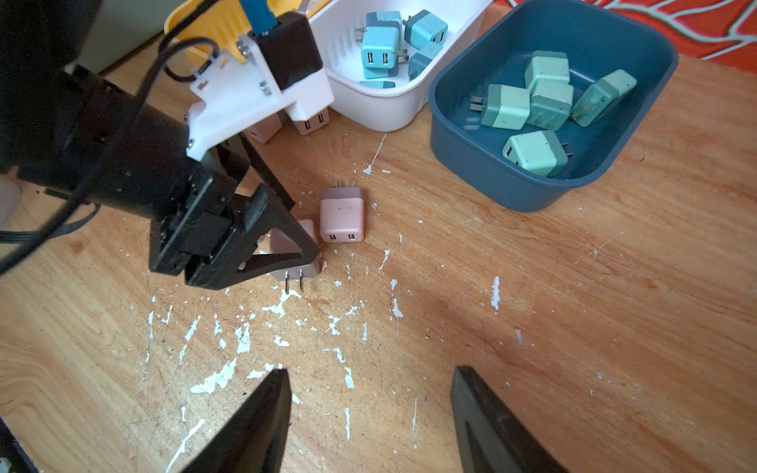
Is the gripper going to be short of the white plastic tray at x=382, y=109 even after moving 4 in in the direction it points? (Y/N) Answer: Y
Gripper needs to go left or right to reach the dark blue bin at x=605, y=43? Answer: right
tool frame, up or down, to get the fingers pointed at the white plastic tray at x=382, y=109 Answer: up
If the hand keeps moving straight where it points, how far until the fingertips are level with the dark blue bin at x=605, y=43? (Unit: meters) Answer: 0.296 m
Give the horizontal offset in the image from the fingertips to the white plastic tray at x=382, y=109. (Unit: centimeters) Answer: right by 1.1 cm
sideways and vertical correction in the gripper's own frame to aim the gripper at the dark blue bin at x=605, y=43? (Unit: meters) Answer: right by 0.265 m, up by 0.130 m
